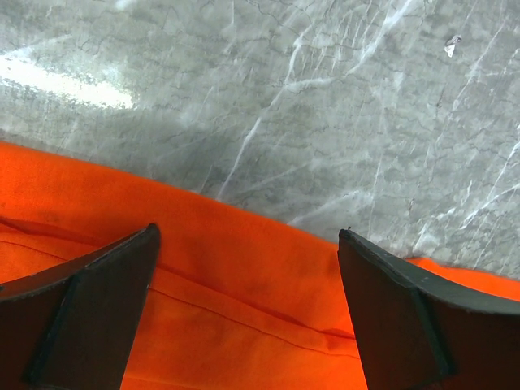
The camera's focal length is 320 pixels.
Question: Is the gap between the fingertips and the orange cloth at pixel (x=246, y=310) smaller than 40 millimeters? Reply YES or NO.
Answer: NO

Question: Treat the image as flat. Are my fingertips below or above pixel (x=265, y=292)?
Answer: above

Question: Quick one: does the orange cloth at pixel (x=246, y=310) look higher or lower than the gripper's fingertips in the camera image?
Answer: lower

